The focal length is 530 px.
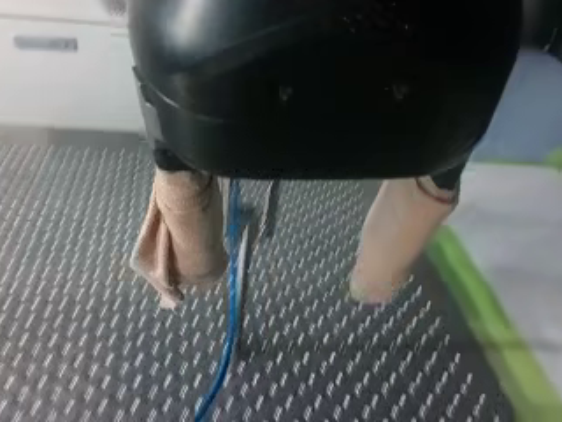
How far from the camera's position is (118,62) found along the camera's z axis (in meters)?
1.077

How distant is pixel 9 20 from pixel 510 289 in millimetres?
985

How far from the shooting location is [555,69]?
3.586ft

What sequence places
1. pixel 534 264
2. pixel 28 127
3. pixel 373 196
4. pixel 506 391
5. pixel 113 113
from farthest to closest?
1. pixel 113 113
2. pixel 28 127
3. pixel 373 196
4. pixel 534 264
5. pixel 506 391

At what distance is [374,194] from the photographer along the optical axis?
632 millimetres

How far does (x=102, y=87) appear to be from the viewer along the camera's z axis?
109.5 centimetres

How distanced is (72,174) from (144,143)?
0.117m

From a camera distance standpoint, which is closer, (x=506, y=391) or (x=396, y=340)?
(x=506, y=391)

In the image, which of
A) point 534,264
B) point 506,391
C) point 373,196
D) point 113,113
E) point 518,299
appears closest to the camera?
point 506,391

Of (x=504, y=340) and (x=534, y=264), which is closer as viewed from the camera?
(x=504, y=340)

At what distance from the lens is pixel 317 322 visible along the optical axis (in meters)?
0.427

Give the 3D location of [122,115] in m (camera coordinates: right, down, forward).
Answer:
(-0.337, -0.203, 1.131)

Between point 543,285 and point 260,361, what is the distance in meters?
0.304

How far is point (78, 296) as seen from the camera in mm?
416

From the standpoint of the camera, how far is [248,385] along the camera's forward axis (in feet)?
1.188

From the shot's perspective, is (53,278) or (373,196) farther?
(373,196)

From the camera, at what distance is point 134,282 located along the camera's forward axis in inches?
17.31

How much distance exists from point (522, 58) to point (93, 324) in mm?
1034

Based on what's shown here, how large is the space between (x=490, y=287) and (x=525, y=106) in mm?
566

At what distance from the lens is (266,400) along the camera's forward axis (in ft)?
1.160

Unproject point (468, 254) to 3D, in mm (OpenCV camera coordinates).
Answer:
(189, 44, 547)

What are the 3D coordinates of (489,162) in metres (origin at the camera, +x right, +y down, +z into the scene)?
(0.297, -0.069, 0.777)

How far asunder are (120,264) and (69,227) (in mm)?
76
